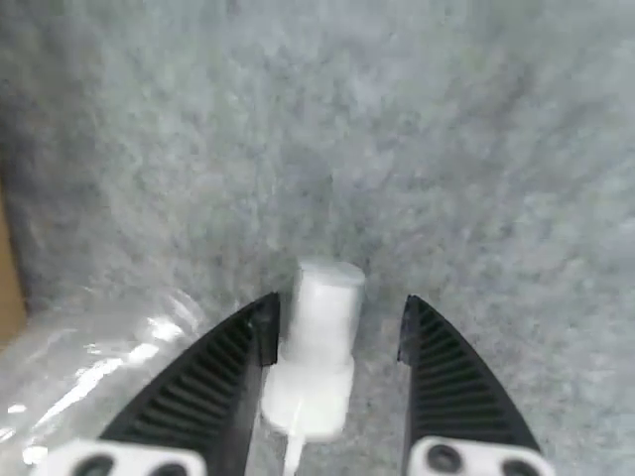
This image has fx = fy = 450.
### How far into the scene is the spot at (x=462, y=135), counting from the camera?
That's 0.130 m.

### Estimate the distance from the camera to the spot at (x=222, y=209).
The camera is 0.136 m from the spot at (x=222, y=209).

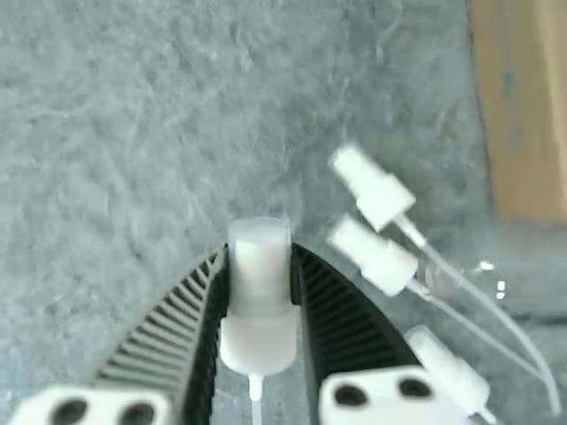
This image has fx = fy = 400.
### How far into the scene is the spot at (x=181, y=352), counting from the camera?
That's 0.088 m.

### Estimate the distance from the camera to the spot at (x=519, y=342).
The camera is 0.195 m from the spot at (x=519, y=342).

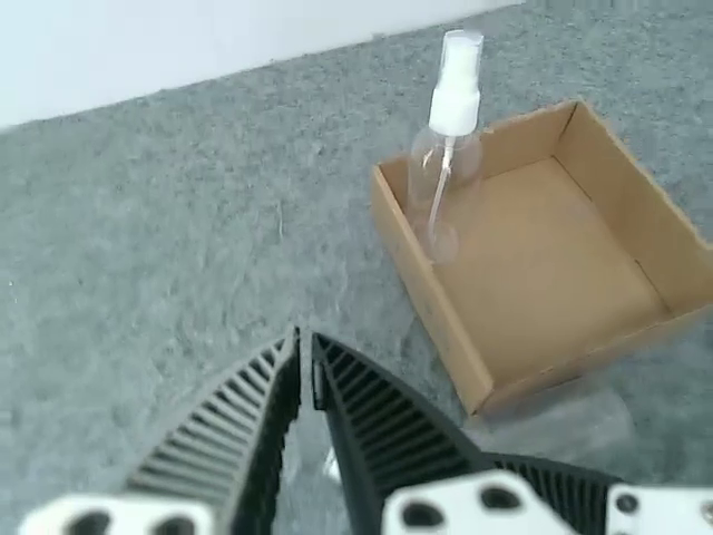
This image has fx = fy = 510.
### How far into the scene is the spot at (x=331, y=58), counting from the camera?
That's 0.449 m.

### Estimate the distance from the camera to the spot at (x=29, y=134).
The camera is 0.411 m from the spot at (x=29, y=134).

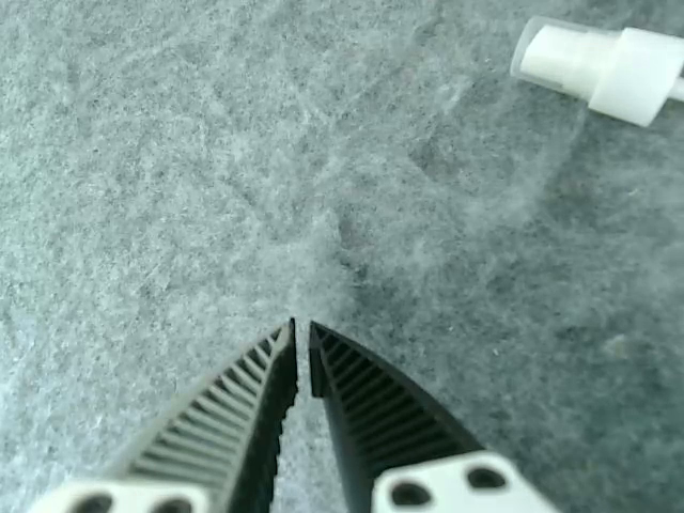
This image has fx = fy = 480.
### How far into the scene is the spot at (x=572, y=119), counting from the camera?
That's 0.134 m.

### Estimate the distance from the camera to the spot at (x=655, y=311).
The camera is 0.125 m from the spot at (x=655, y=311).

